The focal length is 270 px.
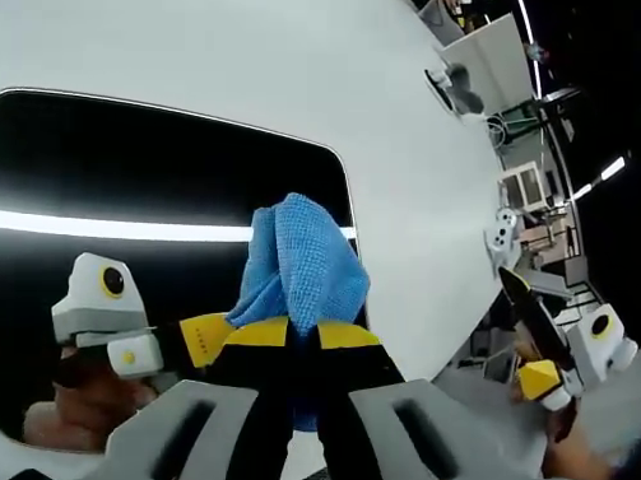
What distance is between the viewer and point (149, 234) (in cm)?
10.1

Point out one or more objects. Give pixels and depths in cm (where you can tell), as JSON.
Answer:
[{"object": "mirror", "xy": [134, 182]}, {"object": "white table", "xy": [198, 23], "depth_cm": 12.9}, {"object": "cleaning cloth", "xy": [306, 262], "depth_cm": 12.8}]

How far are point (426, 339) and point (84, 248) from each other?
286 mm

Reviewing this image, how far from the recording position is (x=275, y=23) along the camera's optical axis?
184mm

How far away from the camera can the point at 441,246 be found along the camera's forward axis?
313mm

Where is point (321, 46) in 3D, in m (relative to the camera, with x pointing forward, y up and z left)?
(0.224, 0.195, -0.005)

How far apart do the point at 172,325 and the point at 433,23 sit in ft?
5.223

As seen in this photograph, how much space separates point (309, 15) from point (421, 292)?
321 millimetres

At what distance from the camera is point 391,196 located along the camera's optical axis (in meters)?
0.246

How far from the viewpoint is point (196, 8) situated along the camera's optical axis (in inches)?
5.06

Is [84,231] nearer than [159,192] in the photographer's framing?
Yes

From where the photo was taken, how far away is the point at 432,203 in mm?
316

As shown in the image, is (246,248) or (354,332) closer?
(354,332)

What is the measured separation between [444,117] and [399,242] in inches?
15.62

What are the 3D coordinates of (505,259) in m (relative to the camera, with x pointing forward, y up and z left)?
(0.507, -0.056, -0.418)

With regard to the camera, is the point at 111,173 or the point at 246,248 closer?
the point at 111,173

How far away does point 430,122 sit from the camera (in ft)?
1.295

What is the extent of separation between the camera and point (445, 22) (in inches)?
37.61
